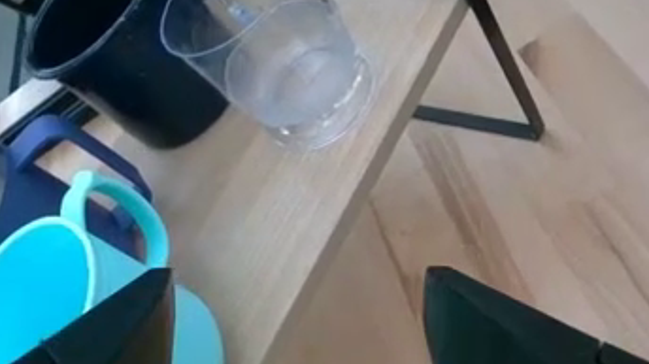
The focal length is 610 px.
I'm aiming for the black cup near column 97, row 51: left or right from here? left
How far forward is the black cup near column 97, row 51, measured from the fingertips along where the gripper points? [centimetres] 21.1 centimetres
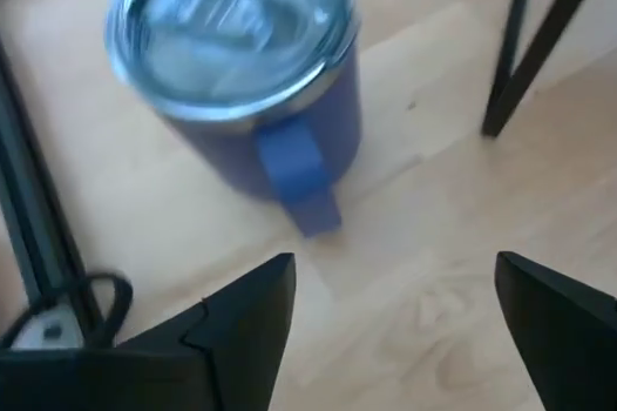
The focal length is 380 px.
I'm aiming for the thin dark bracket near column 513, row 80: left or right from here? right
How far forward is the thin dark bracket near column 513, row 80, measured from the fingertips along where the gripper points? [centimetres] 10.3 centimetres
